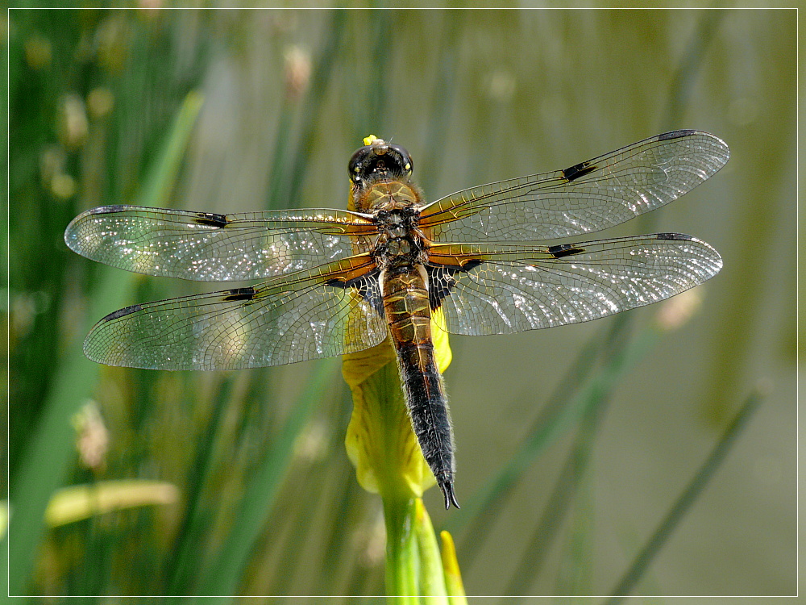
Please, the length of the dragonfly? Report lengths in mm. Around 70 mm
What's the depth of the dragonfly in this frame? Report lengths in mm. Around 81 mm
